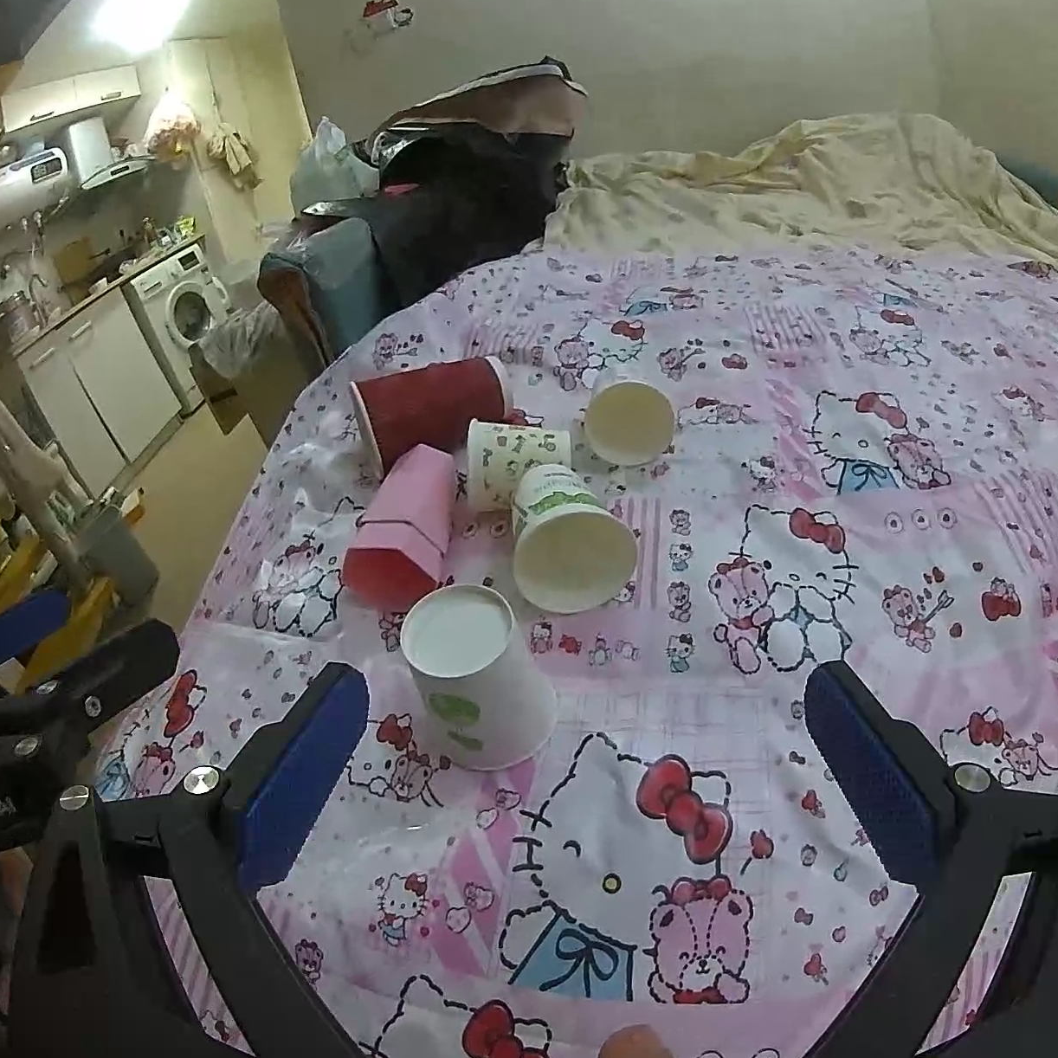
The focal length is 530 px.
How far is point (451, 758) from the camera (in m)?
0.256
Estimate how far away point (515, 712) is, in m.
0.232
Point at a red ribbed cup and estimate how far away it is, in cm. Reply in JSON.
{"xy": [430, 412], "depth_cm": 41.0}
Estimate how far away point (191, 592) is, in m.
1.152
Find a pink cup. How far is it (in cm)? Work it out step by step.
Pixel: (404, 529)
Opposite edges: (362, 515), (449, 544)
Size in the image = √((449 − 362)² + (544 − 515)²) = 92 px
Physical size ≈ 6.1 cm
Depth = focal length × physical size / size in the image = 530 × 6.1 / 92 = 35.1 cm
